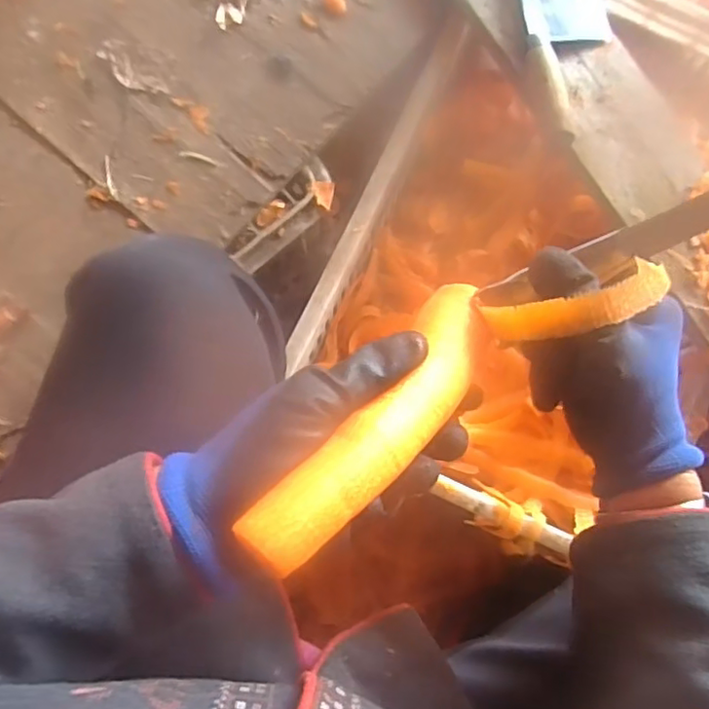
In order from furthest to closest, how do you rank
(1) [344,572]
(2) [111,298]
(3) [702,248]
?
1. (1) [344,572]
2. (3) [702,248]
3. (2) [111,298]

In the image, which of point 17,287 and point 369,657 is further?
point 17,287

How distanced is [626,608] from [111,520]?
0.819ft

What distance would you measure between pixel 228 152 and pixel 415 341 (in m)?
0.319

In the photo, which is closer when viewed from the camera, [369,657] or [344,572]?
[369,657]

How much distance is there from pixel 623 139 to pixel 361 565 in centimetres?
53.1

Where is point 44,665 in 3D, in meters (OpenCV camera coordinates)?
(-0.129, 0.131, 0.260)

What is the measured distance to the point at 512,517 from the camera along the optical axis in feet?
1.581

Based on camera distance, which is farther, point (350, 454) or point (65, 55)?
point (65, 55)

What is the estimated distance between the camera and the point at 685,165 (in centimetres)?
52.0

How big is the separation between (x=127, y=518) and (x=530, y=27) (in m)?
0.505

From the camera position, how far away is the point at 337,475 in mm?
263

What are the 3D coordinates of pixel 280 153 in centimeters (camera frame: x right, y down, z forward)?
(-6.1, -17.1, 54.3)

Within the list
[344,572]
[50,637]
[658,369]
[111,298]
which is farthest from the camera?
[344,572]

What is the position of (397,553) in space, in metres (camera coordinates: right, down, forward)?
(0.054, 0.241, 0.721)

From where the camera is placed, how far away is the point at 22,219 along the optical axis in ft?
1.736

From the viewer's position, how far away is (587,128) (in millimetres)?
534

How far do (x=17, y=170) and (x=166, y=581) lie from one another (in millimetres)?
416

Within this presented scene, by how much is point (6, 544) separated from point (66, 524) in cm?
3.1

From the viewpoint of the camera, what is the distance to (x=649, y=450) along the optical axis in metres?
0.309

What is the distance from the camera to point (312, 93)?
1.807 feet

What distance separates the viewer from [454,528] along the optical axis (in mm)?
713

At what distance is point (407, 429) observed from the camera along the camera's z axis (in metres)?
0.285
